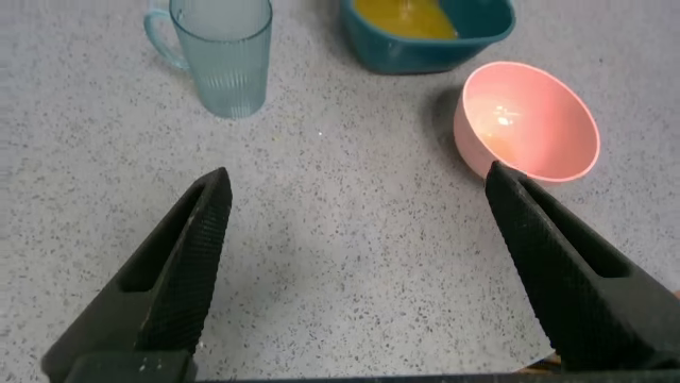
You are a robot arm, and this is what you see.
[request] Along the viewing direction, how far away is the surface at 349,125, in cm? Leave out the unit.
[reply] 39.1
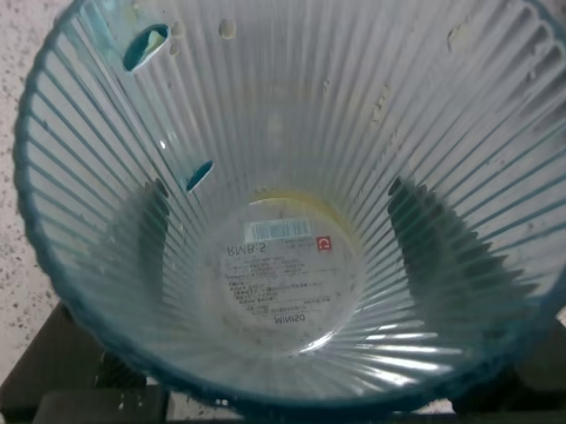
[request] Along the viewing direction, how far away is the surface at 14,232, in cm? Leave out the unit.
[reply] 19.8
